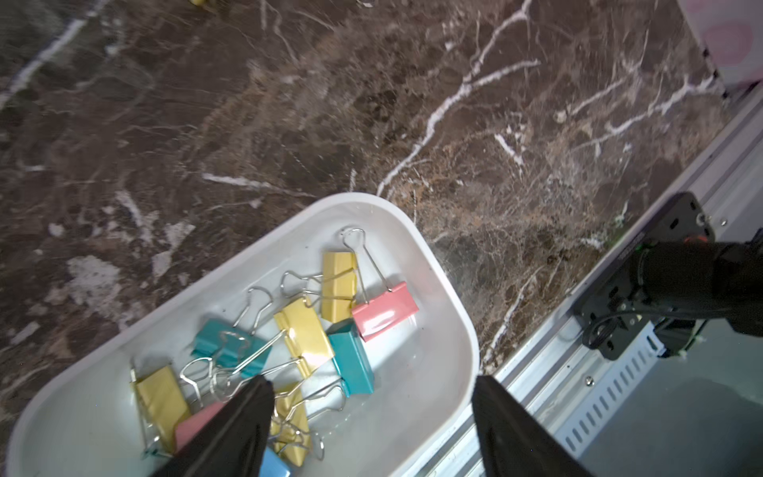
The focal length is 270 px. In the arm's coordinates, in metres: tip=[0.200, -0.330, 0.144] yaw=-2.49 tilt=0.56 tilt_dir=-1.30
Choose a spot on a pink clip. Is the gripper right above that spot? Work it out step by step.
Pink clip: pixel (390, 309)
Going straight down, the gripper lands at: (339, 315)
Gap right in the picture ≈ 0.040 m
Gap up in the picture ≈ 0.003 m
Picture right, in the arm's axes = (cos(yaw), sin(yaw)) = (cos(-2.49), sin(-2.49)) = (-0.795, -0.606)
Picture up, in the arm's axes = (-sin(yaw), cos(yaw)) = (0.606, -0.795)
Move = gap right × picture right + gap up × picture up = 0.040 × (-0.795, -0.606) + 0.003 × (0.606, -0.795) = (-0.030, -0.027) m
New position = tip + move = (0.200, -0.330) + (-0.030, -0.027) = (0.170, -0.357) m
Length of the move = √((-0.030)² + (-0.027)²) = 0.040 m
Lined up (within 0.02 m)? 0.040 ≥ 0.02, so no
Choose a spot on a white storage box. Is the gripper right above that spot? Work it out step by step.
White storage box: pixel (75, 436)
Going straight down, the gripper lands at: (339, 315)
Gap right in the picture ≈ -0.153 m
Gap up in the picture ≈ -0.052 m
Picture right, in the arm's axes = (cos(yaw), sin(yaw)) = (cos(-2.49), sin(-2.49)) = (-0.795, -0.606)
Picture up, in the arm's axes = (-sin(yaw), cos(yaw)) = (0.606, -0.795)
Move = gap right × picture right + gap up × picture up = -0.153 × (-0.795, -0.606) + (-0.052) × (0.606, -0.795) = (0.090, 0.134) m
New position = tip + move = (0.200, -0.330) + (0.090, 0.134) = (0.290, -0.196) m
Length of the move = √(0.090² + 0.134²) = 0.161 m
Lined up (within 0.02 m)? 0.161 ≥ 0.02, so no
